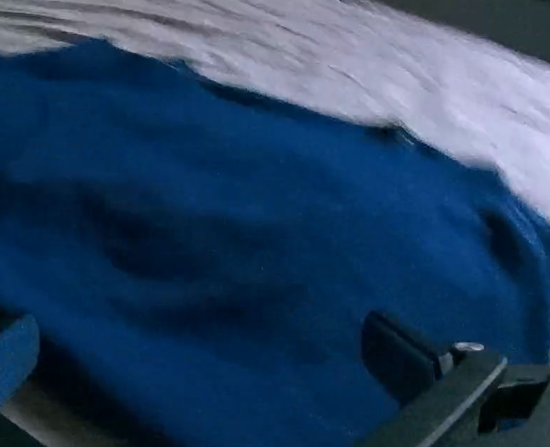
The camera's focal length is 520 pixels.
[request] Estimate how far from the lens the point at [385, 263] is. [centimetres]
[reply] Around 25.6 centimeters
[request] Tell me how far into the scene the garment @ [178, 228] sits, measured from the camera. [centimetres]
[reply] Around 23.7 centimeters
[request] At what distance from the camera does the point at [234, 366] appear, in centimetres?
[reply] Around 20.2 centimeters
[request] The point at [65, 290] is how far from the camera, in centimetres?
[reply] Around 20.7 centimeters
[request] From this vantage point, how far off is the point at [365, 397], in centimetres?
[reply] Around 20.3 centimeters
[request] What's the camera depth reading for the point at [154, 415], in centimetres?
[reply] Around 17.1 centimeters
